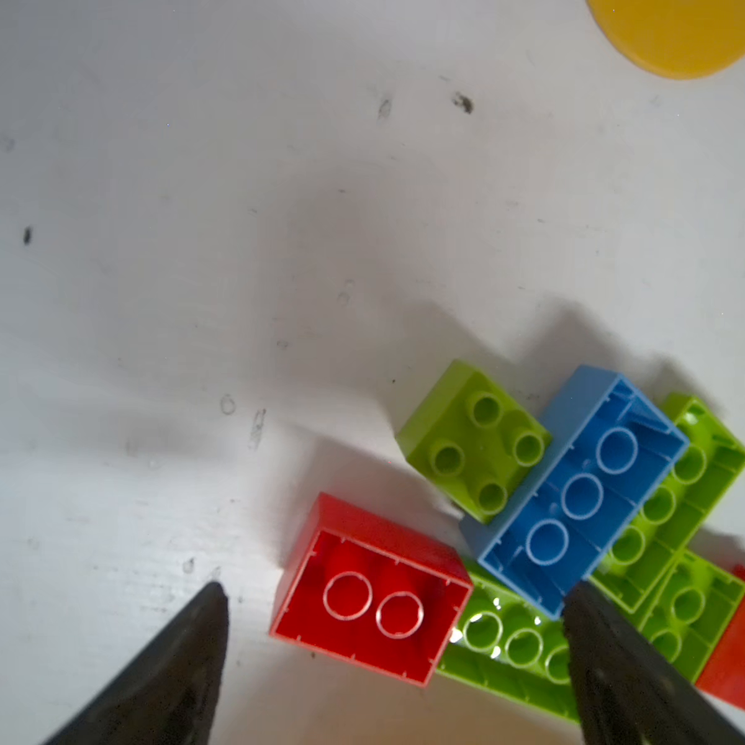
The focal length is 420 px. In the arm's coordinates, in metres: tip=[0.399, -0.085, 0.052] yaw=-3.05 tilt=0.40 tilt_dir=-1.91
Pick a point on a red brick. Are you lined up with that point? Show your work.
Red brick: at (372, 591)
Where the gripper would land: (374, 542)
Error right in the image ~ -0.001 m
Error up in the image ~ -0.013 m
Image right, in the arm's axes = (cos(yaw), sin(yaw)) = (cos(-3.05), sin(-3.05)) = (-0.996, -0.091)
Image up, in the arm's axes = (-sin(yaw), cos(yaw)) = (0.091, -0.996)
Move = error right * image right + error up * image up = -0.001 * (-0.996, -0.091) + (-0.013) * (0.091, -0.996) = (0.000, 0.013) m
Goal = tip + move = (0.399, -0.085) + (0.000, 0.013) = (0.399, -0.072) m
Distance to move = sqrt(0.000**2 + 0.013**2) = 0.013 m
Lined up (within 0.02 m)? 0.013 < 0.02, so yes
